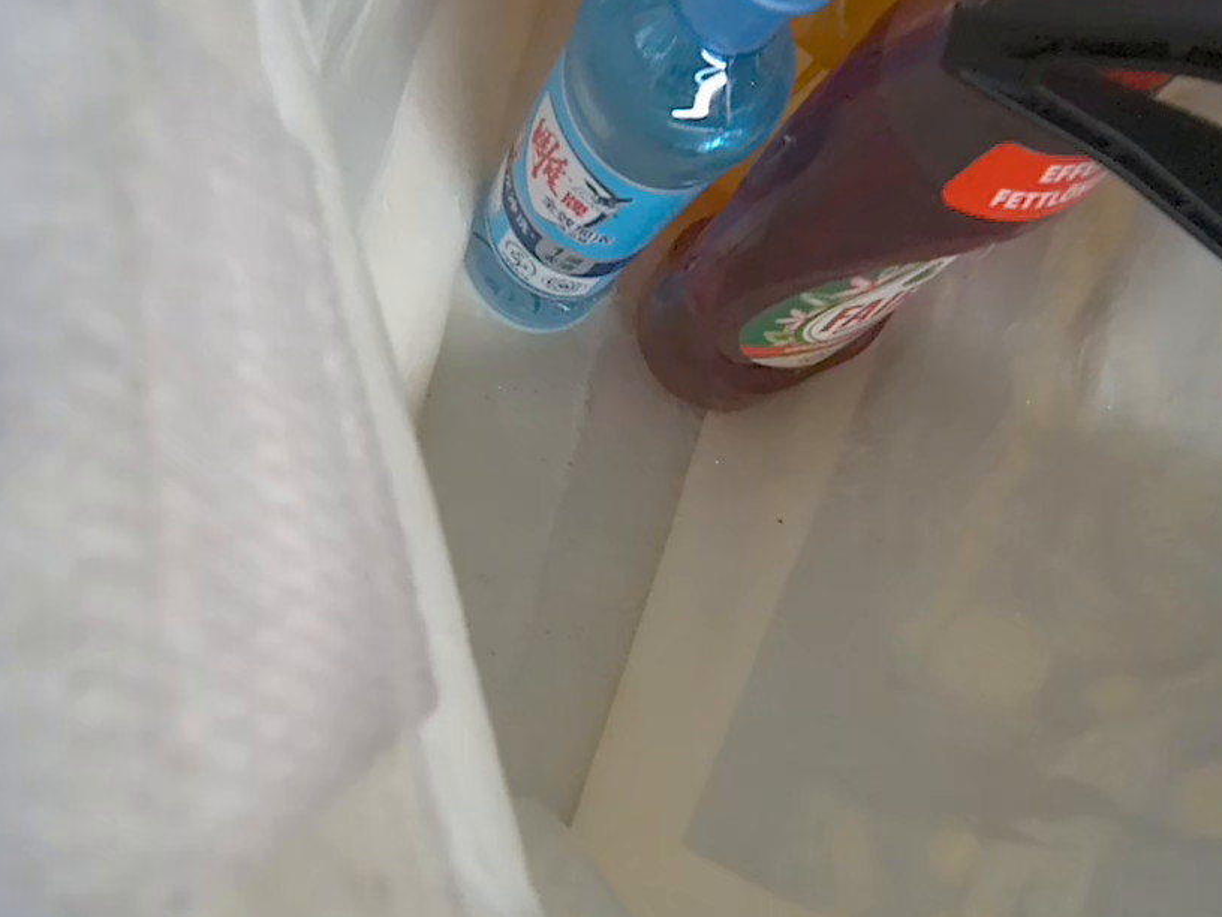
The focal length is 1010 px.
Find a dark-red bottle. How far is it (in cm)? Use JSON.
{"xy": [899, 176], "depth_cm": 18.6}
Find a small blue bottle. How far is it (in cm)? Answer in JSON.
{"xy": [668, 83], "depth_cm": 20.3}
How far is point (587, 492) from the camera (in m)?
0.322
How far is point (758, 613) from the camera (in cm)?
32.3
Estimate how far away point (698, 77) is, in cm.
20.0
